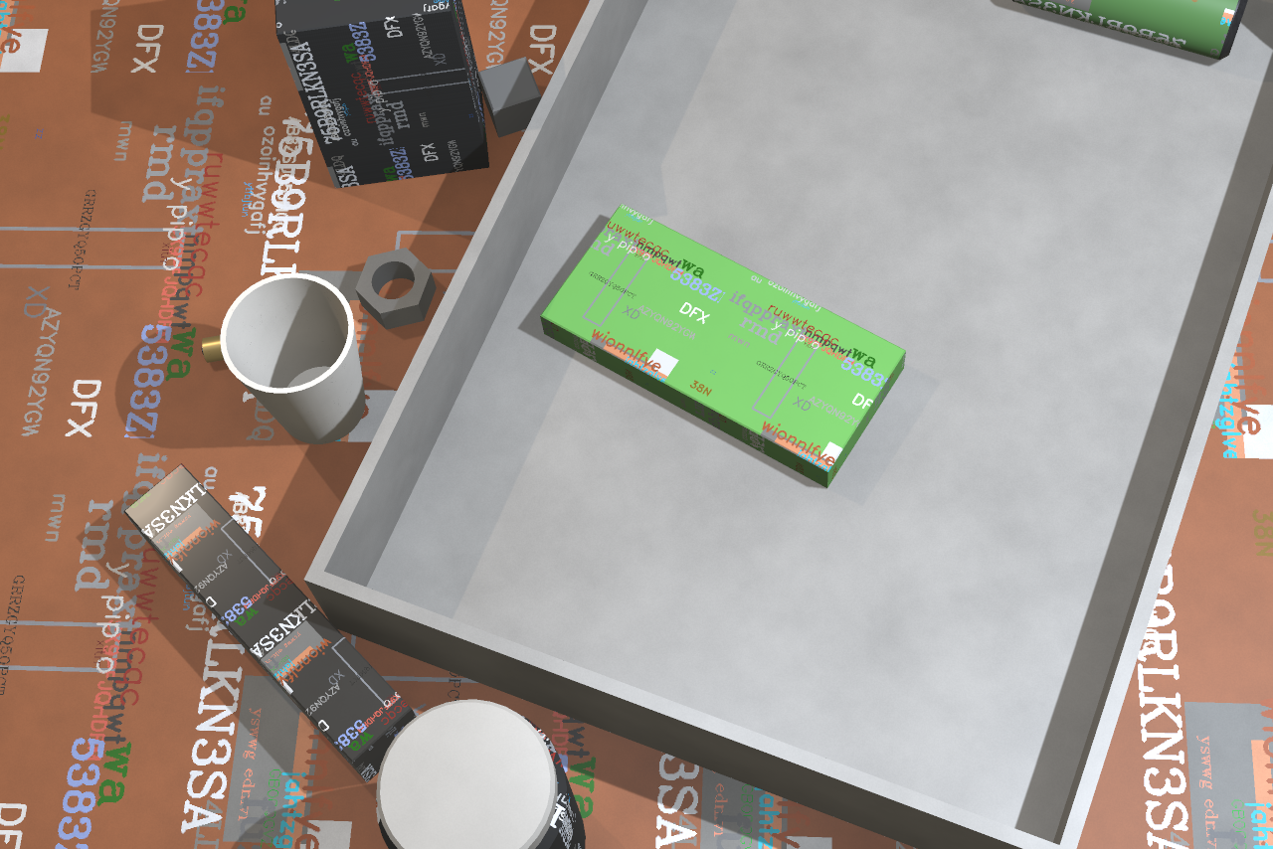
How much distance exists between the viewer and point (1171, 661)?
105.3cm

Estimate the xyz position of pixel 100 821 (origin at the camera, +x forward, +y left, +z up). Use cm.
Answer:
(105.4, 27.9, -20.7)

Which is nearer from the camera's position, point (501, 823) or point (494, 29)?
point (501, 823)

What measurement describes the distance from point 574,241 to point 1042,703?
0.376m

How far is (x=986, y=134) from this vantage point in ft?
3.901

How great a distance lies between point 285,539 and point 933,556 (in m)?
0.354

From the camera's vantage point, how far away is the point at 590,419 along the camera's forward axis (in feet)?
3.704

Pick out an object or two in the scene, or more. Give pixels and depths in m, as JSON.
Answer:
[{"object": "nut", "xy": [391, 270], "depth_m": 1.169}]

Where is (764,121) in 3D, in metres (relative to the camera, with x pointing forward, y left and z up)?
(1.203, -0.076, 0.180)

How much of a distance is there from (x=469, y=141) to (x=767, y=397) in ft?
0.780

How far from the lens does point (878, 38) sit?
122.2 cm

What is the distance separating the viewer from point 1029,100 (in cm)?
119.7

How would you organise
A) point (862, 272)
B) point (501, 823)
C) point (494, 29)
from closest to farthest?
point (501, 823)
point (862, 272)
point (494, 29)

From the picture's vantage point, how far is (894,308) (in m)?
1.145

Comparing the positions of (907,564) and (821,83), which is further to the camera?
(821,83)

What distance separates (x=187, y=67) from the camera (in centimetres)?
125.0

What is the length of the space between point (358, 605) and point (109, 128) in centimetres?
38.8

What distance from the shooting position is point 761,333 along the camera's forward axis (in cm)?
111.8
